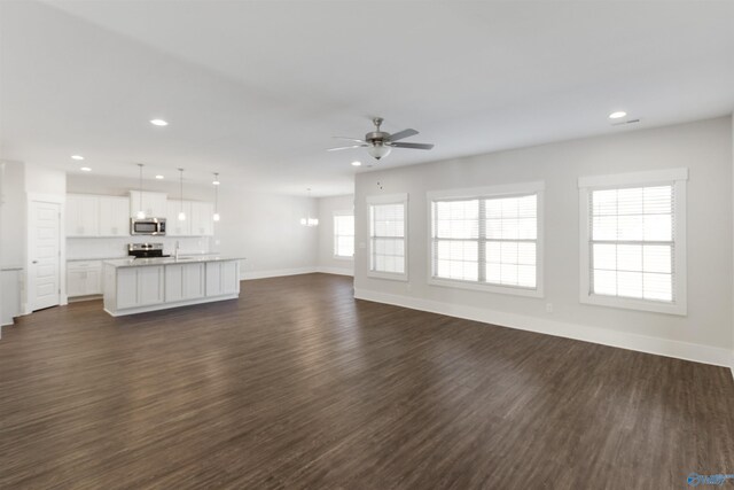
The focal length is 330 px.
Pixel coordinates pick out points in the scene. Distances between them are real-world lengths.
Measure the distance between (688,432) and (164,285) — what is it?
760 cm

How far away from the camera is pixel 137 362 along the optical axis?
386cm

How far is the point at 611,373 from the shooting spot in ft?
11.7

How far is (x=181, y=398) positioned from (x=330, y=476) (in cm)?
174

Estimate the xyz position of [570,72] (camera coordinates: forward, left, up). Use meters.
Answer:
(2.79, -1.71, 1.44)

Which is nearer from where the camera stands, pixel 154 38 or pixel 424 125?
pixel 154 38

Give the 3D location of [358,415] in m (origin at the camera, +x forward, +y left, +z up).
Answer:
(2.73, 0.07, -1.40)

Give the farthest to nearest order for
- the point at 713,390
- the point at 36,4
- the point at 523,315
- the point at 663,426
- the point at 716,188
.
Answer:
the point at 523,315, the point at 716,188, the point at 713,390, the point at 663,426, the point at 36,4

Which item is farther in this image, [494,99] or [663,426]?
[494,99]

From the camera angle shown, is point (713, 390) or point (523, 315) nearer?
point (713, 390)

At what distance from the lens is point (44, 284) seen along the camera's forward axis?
649cm

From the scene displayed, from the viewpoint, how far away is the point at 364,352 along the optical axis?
4.17 m

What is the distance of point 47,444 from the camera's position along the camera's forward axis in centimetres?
234

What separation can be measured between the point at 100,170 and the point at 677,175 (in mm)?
9873

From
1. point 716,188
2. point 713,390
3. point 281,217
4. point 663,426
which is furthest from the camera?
point 281,217

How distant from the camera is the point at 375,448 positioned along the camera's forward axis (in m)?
2.32

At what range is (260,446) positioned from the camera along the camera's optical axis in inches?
91.4

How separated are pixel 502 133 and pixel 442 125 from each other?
3.13 feet

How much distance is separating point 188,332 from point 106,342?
1.00 metres

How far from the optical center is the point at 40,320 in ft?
18.6

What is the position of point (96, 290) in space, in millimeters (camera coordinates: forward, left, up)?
(7543, 6119, -1039)

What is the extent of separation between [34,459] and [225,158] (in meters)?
4.85

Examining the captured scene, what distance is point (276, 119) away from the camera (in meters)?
3.94
